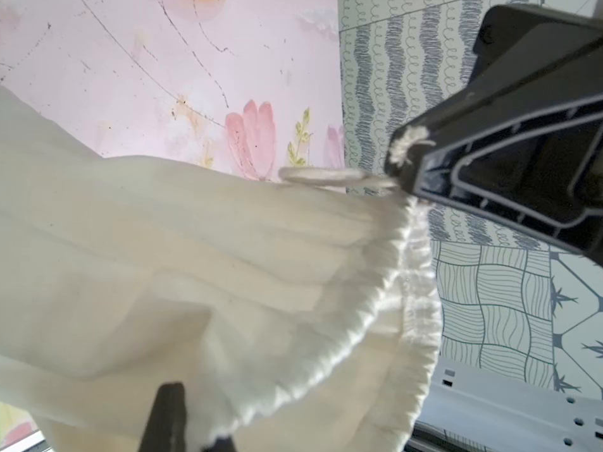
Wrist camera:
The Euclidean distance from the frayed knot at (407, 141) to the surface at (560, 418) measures 375mm.
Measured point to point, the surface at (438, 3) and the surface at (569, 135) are 652mm apart.
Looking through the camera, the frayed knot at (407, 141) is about 142mm away.
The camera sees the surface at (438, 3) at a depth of 729mm.
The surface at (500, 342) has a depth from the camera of 787mm.
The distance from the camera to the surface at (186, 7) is 435mm.
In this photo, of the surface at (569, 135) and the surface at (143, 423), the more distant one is the surface at (569, 135).
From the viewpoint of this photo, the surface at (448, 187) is 152mm away.
